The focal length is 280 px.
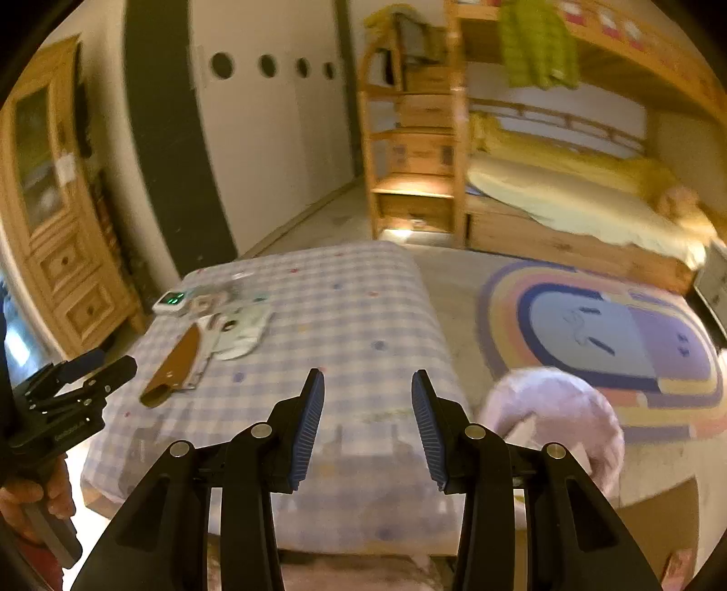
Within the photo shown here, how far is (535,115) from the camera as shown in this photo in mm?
1663

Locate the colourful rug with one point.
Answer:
(636,328)

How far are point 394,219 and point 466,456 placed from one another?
155.7 centimetres

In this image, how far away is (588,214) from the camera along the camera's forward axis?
91.9 cm

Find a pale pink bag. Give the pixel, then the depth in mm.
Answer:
(559,409), 416 mm

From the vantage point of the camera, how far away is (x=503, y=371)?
74.9 centimetres

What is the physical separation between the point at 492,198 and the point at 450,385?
3.680 ft

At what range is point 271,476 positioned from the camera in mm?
62

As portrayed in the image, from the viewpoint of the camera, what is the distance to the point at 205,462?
2.55 inches

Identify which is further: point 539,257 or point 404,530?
point 539,257

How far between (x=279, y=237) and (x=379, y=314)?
1503mm

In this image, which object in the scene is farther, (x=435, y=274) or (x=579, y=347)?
(x=435, y=274)

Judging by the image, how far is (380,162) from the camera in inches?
69.41

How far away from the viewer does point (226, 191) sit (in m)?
1.187

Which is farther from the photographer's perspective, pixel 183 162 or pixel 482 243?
pixel 482 243

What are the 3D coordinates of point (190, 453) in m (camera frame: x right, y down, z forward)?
(-0.052, 0.042, 0.062)

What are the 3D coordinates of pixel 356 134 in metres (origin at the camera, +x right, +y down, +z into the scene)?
(-0.100, -1.641, 2.260)

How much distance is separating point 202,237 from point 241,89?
83.3 cm

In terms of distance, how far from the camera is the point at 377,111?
7.227 ft
